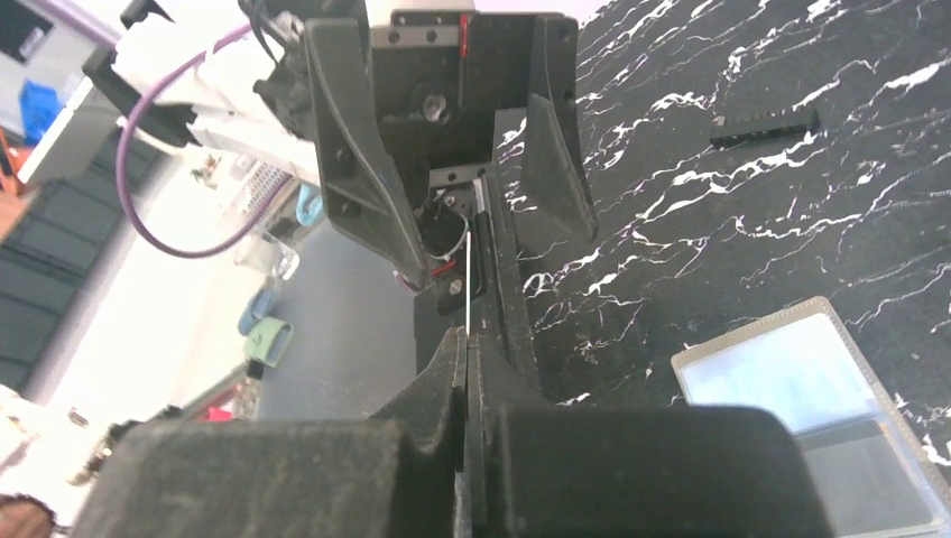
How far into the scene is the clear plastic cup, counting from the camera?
966 mm

